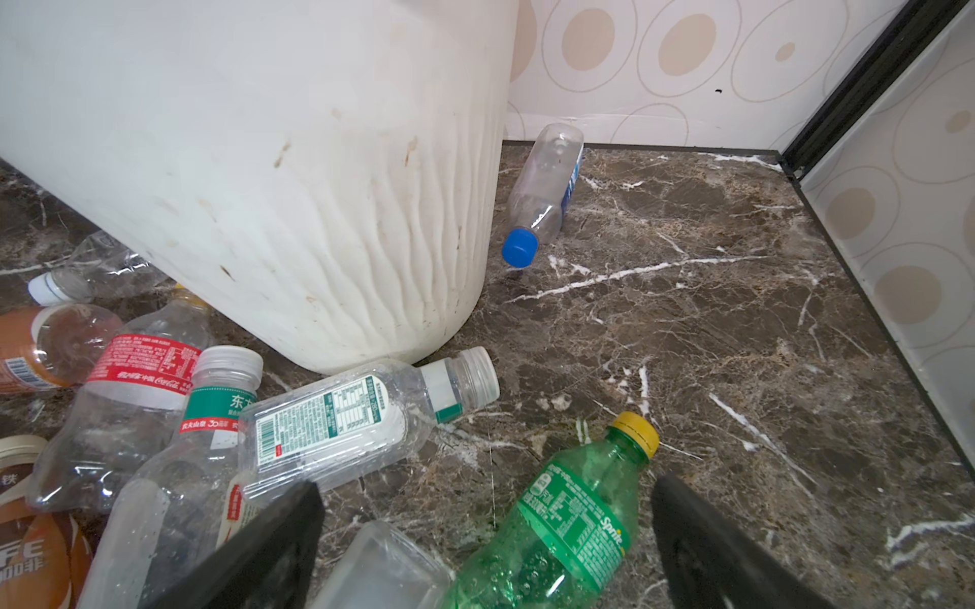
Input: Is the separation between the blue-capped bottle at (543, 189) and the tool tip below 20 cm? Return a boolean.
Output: False
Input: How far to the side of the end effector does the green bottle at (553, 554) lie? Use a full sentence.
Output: With respect to the gripper tips, the lateral displacement of the green bottle at (553, 554) is 1.4 in right.
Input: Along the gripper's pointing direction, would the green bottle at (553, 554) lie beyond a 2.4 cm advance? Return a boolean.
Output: True
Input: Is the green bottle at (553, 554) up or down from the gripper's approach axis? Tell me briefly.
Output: Move down.
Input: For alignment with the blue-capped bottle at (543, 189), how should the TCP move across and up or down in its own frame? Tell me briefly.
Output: You'd move 2.2 in right and 1.2 in up.
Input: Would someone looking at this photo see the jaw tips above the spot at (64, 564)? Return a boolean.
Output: True.
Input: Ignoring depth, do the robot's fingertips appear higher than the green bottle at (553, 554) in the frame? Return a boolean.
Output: True.
